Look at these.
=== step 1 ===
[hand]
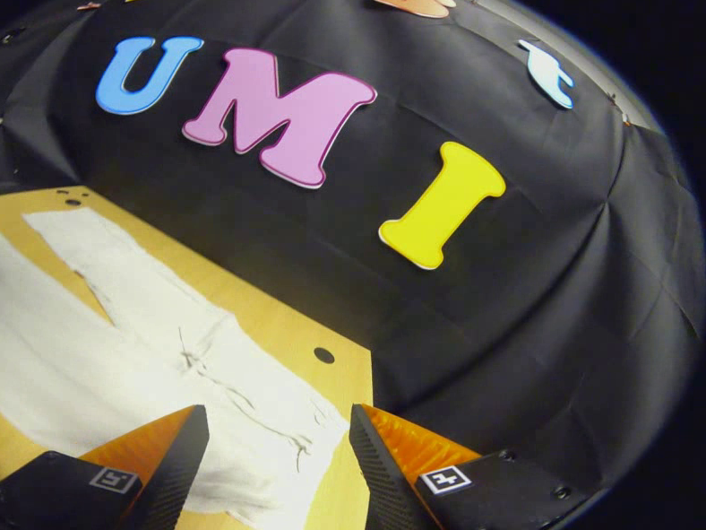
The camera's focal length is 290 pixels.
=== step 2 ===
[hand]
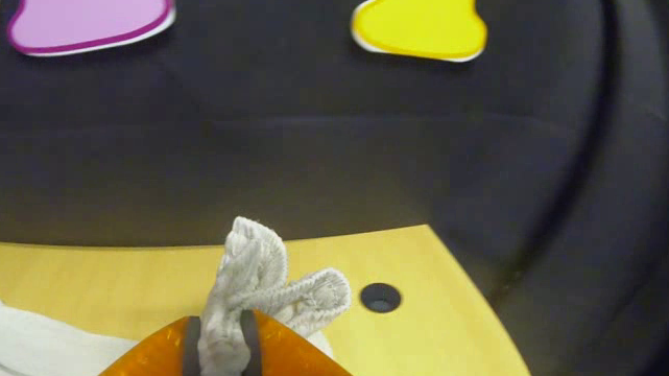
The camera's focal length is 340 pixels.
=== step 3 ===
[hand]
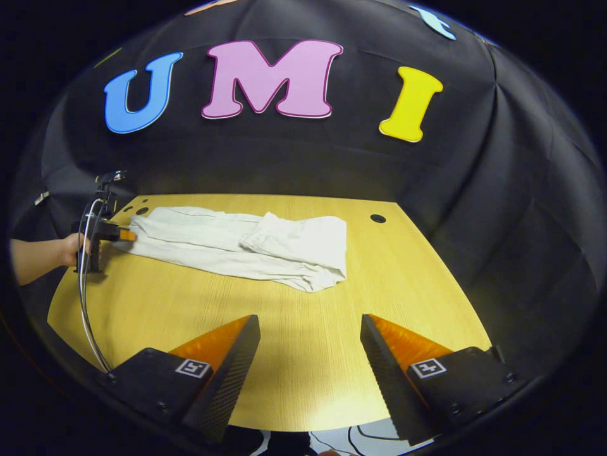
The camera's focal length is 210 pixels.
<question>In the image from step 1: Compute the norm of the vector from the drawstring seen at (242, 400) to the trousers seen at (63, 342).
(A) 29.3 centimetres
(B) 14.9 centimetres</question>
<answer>(A)</answer>
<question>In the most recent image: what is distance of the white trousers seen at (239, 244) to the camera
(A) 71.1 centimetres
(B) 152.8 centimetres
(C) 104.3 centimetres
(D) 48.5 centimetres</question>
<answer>(D)</answer>
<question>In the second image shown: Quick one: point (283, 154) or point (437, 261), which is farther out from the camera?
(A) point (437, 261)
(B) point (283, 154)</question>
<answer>(A)</answer>
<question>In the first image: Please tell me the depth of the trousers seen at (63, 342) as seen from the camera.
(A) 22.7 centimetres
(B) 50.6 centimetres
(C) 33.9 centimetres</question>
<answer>(A)</answer>
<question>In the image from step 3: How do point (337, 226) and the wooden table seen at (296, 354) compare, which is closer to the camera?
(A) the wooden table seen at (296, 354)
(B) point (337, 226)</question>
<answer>(A)</answer>
